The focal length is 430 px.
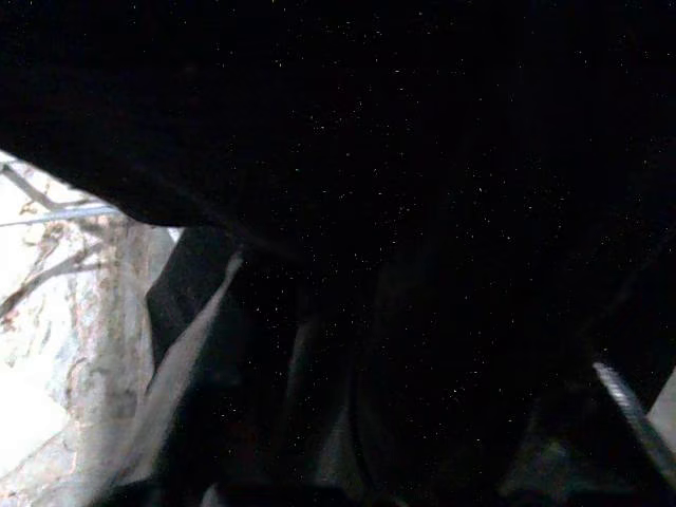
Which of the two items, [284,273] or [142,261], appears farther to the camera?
[142,261]

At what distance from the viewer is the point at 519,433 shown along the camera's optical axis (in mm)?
63

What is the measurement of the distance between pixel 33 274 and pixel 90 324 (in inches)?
7.35

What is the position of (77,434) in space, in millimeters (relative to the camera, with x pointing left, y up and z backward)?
(410, -295, -680)

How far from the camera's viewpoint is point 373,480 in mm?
86

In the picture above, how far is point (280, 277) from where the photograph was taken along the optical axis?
0.070 m

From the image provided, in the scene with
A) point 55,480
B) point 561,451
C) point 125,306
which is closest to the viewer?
point 561,451

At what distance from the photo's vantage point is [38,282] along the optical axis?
85.3 cm

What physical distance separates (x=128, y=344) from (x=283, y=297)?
0.822m

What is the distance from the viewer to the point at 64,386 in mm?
728

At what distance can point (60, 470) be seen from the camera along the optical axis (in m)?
0.646

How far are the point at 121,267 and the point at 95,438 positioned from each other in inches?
13.54

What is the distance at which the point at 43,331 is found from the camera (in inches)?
31.00

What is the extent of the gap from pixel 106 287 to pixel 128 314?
85mm

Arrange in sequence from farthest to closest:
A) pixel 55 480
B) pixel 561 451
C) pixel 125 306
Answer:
pixel 125 306
pixel 55 480
pixel 561 451

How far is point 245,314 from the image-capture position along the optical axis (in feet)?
0.229

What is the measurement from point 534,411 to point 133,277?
3.057ft

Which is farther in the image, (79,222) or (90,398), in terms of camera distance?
(79,222)

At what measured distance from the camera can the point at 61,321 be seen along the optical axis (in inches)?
31.61

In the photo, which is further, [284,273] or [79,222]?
[79,222]

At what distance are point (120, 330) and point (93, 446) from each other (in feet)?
0.674

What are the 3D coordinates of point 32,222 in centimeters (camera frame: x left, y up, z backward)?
(67.5, 5.7, -95.2)

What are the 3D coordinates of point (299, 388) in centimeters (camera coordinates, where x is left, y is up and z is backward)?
(0.7, -2.6, -8.0)
